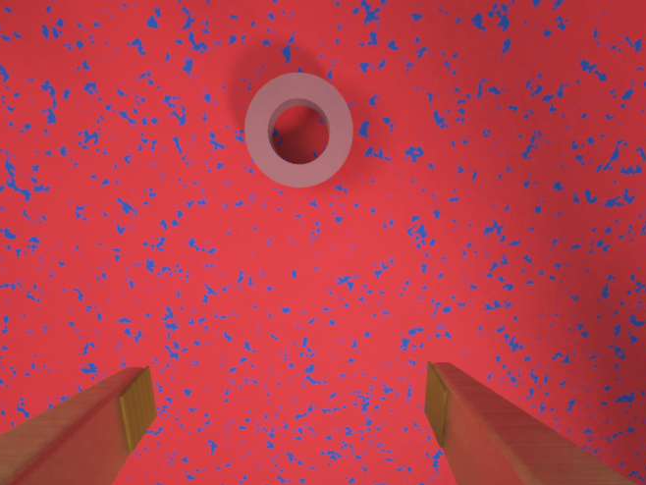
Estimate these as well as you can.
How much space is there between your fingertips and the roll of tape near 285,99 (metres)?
0.140 metres

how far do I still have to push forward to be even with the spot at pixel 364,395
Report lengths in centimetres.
11.7 centimetres

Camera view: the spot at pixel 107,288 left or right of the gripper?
Left

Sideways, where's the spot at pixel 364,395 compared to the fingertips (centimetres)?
Right by 3.9 centimetres

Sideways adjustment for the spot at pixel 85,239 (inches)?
Left by 5.2 inches

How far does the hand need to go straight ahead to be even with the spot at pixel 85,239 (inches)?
4.6 inches

